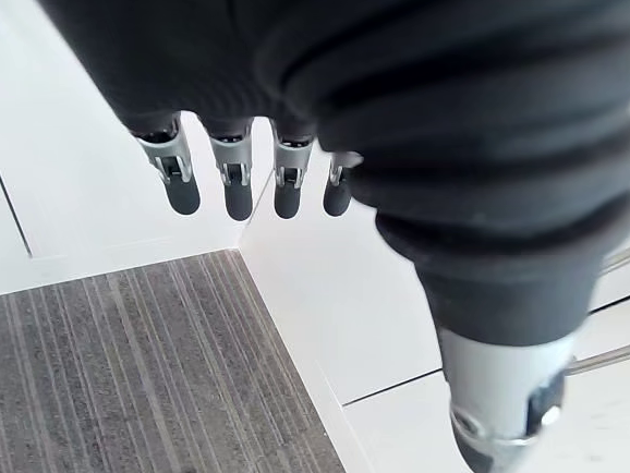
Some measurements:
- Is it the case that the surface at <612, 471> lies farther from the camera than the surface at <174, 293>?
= No.
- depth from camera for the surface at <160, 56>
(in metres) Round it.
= 0.07
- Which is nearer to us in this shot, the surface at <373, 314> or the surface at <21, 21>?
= surface at <21, 21>
